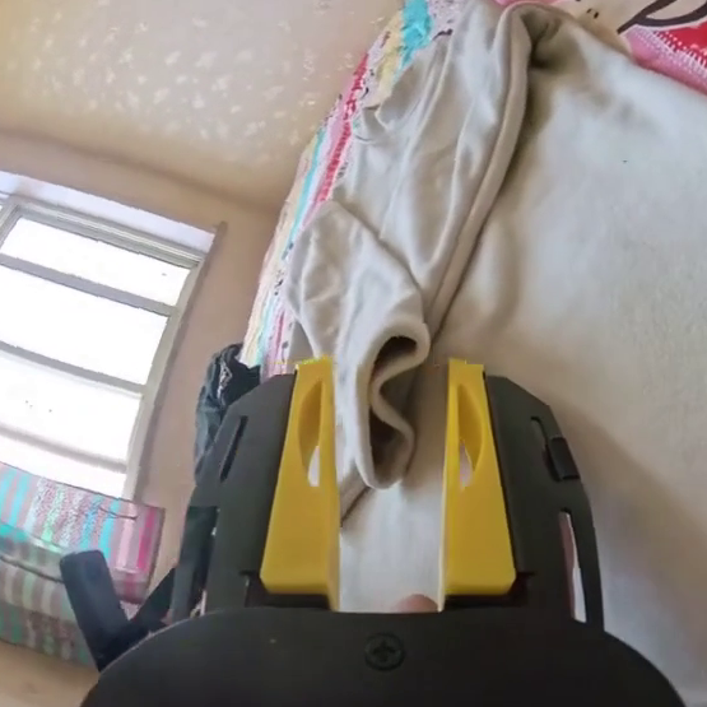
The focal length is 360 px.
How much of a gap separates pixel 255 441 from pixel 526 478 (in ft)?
0.22

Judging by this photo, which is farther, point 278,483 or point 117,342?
point 117,342

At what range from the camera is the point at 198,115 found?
145.8 centimetres

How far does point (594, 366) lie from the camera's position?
0.11 metres

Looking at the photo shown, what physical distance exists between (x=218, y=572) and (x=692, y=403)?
0.417 feet

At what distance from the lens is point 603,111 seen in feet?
0.41

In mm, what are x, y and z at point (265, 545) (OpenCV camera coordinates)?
(-18, 38, 65)

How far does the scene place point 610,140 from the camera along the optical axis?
0.12 m

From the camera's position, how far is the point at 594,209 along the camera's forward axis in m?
0.12

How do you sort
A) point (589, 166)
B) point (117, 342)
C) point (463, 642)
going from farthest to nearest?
point (117, 342) → point (589, 166) → point (463, 642)

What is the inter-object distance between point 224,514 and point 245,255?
6.242 feet

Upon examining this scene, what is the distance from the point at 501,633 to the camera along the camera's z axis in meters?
0.04

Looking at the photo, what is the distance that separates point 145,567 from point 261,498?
1.50m

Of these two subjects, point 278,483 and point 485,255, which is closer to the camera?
point 278,483

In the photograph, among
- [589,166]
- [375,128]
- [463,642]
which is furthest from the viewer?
[375,128]

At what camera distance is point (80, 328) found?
61.07 inches

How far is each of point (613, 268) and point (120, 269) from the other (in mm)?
2216

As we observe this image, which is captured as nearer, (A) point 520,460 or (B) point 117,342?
(A) point 520,460

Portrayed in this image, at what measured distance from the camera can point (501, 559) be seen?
0.06 meters

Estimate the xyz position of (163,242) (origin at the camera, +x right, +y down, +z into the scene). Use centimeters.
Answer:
(-105.4, -61.9, 180.0)

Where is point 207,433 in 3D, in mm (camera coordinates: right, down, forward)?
(-308, 162, 703)

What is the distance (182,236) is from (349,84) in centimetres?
116.0

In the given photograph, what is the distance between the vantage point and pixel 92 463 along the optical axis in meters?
1.36
